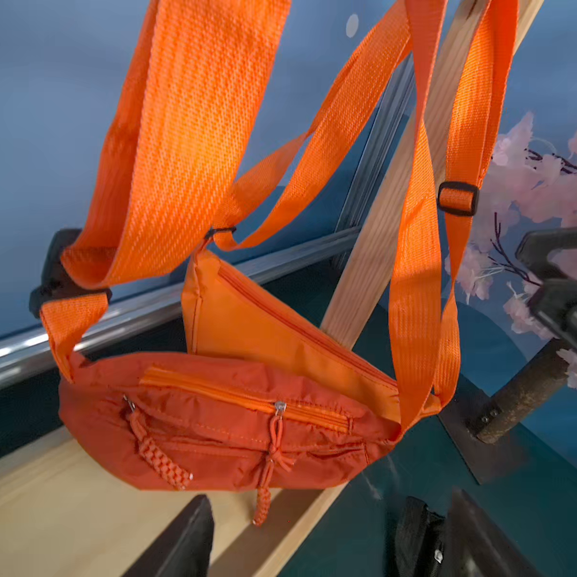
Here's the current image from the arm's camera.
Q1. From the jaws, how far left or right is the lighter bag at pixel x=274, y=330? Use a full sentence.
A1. The side-to-side move that centers the gripper on the lighter bag at pixel x=274, y=330 is 64 mm to the left.

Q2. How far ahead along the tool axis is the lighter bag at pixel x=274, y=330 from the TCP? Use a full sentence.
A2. Projected onto the approach axis, the distance from the fingertips to the lighter bag at pixel x=274, y=330 comes to 253 mm.

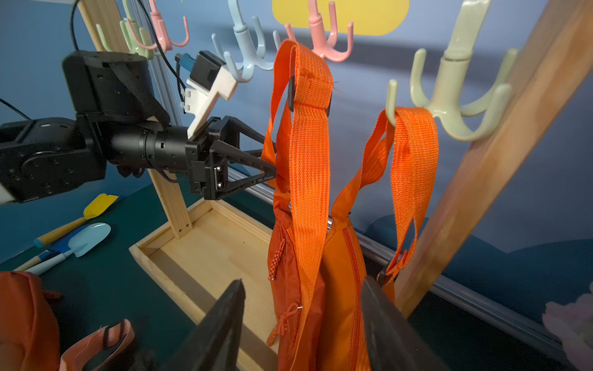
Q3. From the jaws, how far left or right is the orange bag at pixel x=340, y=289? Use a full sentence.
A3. The side-to-side move that centers the gripper on the orange bag at pixel x=340, y=289 is 76 mm to the right.

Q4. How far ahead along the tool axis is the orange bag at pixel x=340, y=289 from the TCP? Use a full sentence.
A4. Projected onto the approach axis, the distance from the fingertips to the orange bag at pixel x=340, y=289 comes to 197 mm.

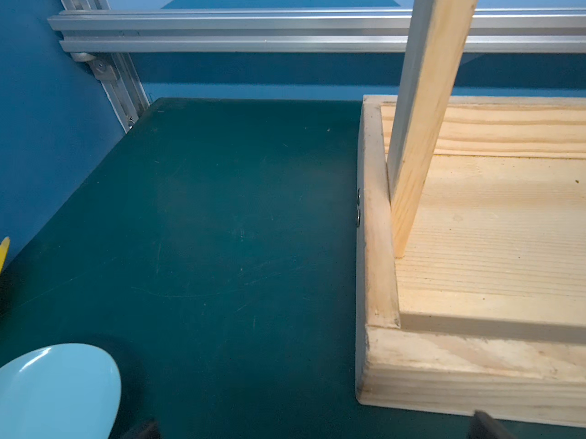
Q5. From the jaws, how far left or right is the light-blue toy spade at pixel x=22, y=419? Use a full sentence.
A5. The side-to-side move that centers the gripper on the light-blue toy spade at pixel x=22, y=419 is 147 mm to the left.

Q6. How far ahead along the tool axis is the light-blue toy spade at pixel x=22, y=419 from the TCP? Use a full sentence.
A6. Projected onto the approach axis, the distance from the fingertips to the light-blue toy spade at pixel x=22, y=419 comes to 38 mm.

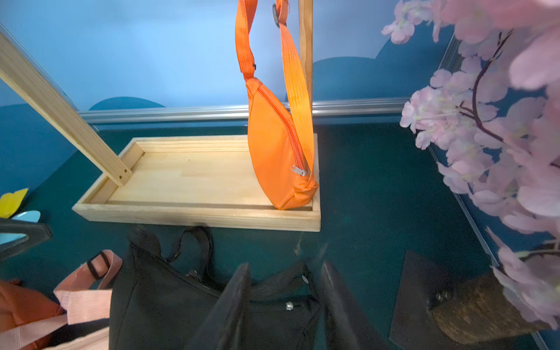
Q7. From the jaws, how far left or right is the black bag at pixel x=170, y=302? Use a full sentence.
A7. The side-to-side move that centers the gripper on the black bag at pixel x=170, y=302 is 182 mm to the left.

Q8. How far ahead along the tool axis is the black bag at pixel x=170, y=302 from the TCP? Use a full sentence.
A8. Projected onto the approach axis, the distance from the fingertips to the black bag at pixel x=170, y=302 comes to 126 mm.

